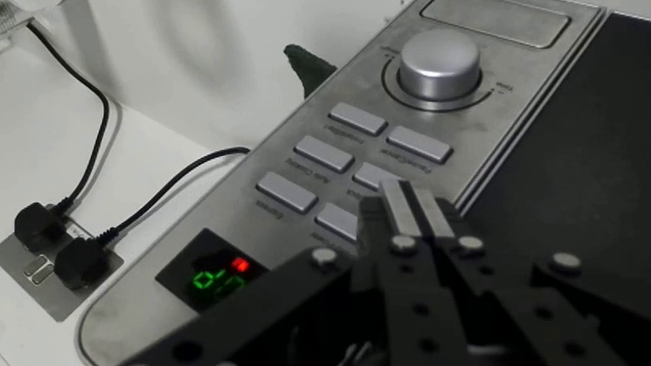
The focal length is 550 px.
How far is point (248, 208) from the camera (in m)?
0.191
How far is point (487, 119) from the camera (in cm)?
20.2
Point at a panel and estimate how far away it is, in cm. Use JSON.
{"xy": [492, 6], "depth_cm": 24.9}
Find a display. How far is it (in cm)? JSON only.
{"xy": [206, 274], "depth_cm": 17.7}
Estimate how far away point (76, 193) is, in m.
0.646
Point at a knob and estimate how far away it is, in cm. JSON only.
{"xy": [439, 67], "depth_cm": 21.0}
